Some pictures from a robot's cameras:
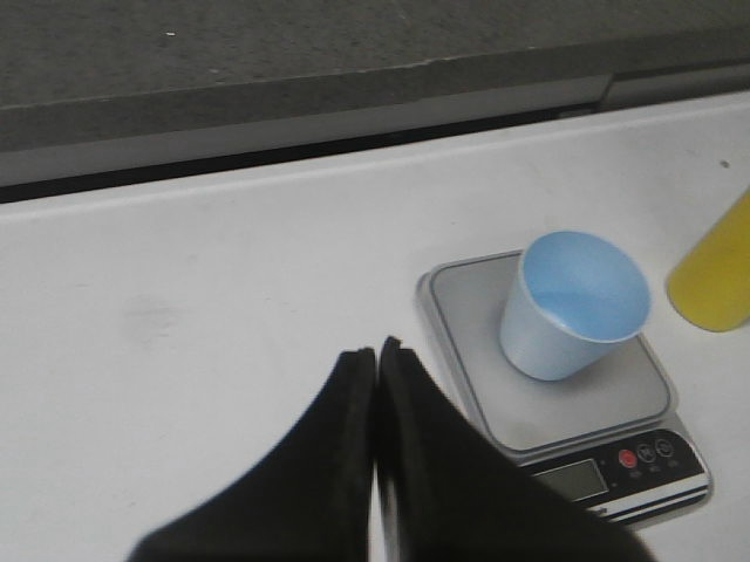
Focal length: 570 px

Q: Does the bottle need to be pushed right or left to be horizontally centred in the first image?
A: left
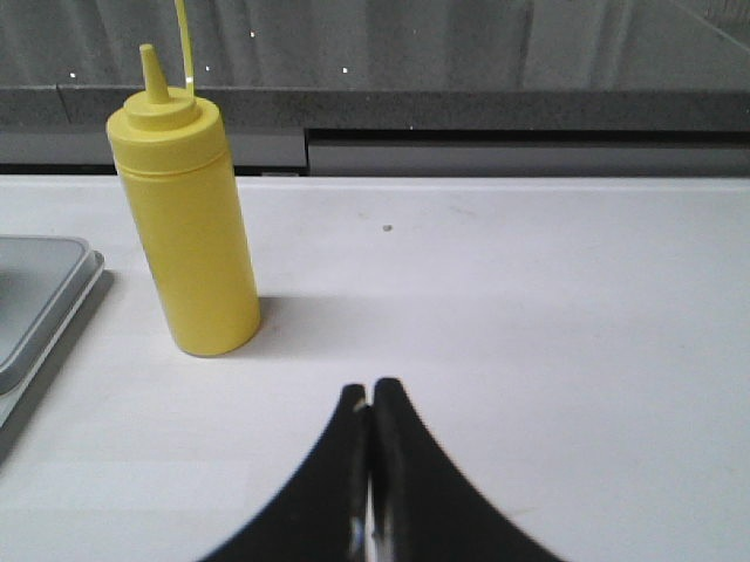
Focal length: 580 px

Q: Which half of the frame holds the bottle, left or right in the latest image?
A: left
